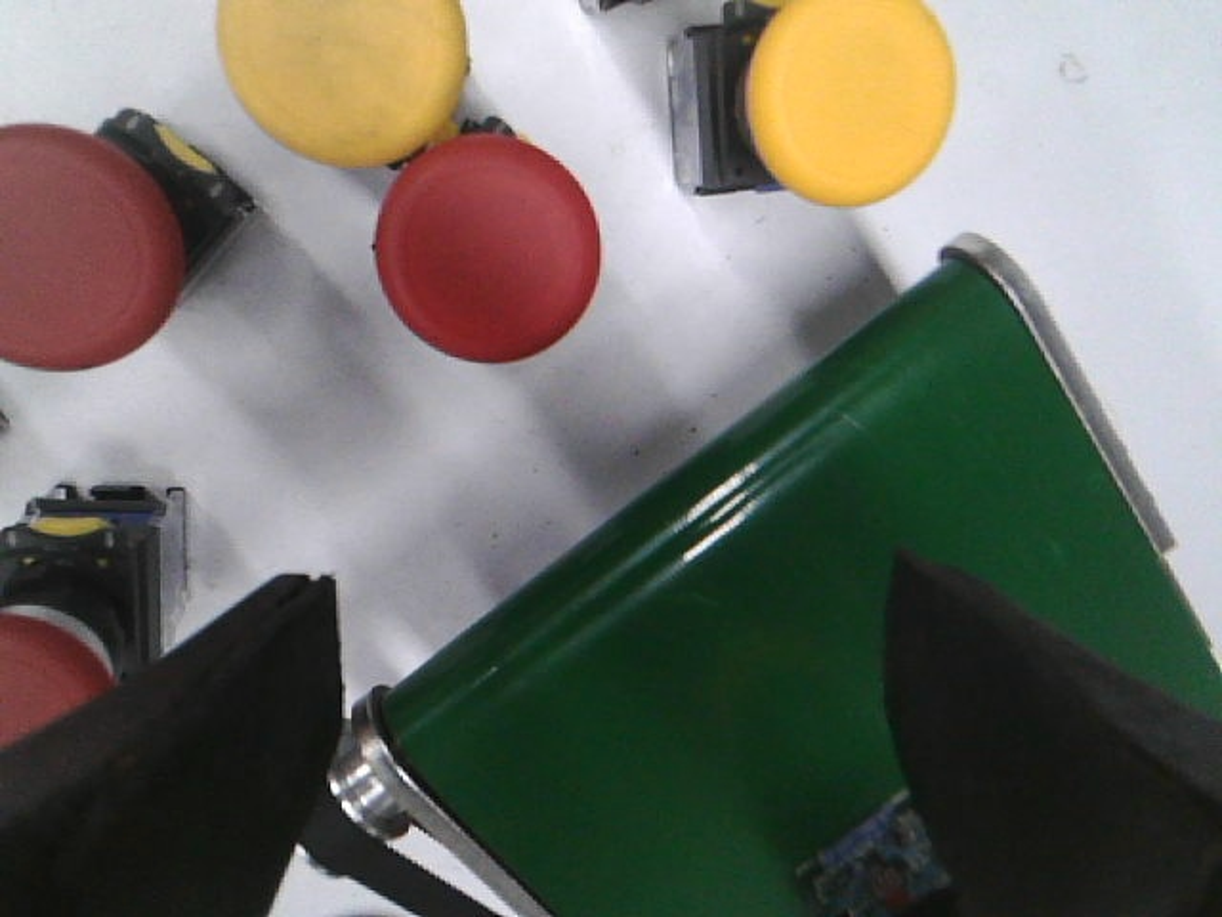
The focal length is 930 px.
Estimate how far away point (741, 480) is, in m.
0.186
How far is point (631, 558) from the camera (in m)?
0.186
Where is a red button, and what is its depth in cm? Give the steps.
Position in the image: (485, 247)
Opposite edges: (389, 198), (588, 298)
Span in the image = sqrt((588 - 389)**2 + (298 - 198)**2) = 223 px
Actual span ~ 3.7 cm
Depth = focal length * actual span / span in the image = 930 * 3.7 / 223 = 15.4 cm
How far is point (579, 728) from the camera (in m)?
0.189
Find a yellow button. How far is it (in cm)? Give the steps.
Position in the image: (354, 81)
Opposite edges: (231, 83), (463, 83)
Span in the image = 463 - 231 = 232 px
Actual span ~ 3.5 cm
Depth = focal length * actual span / span in the image = 930 * 3.5 / 232 = 14.0 cm
